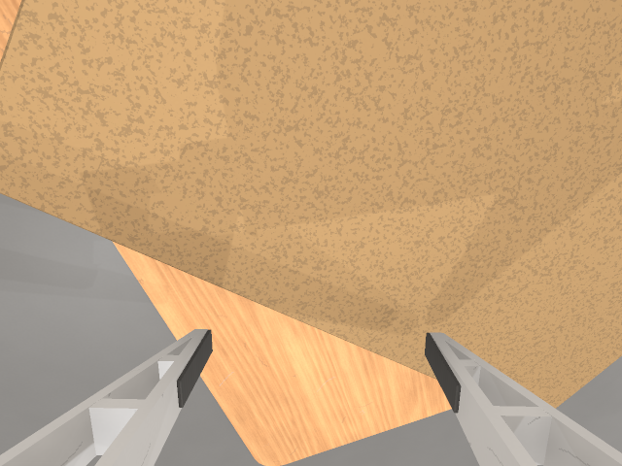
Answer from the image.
sensor-to-box at pixel column 346, row 162 distance - 11 cm
real distance the surface at column 377, row 344 to the box at pixel column 346, row 162 - 7 cm
the surface at column 510, row 363 depth - 16 cm
Distance (the surface at column 553, row 344, the surface at column 485, row 340) - 4 cm
distance between the surface at column 251, row 47 and the surface at column 510, row 363 - 16 cm
the surface at column 246, row 403 distance from lens - 20 cm
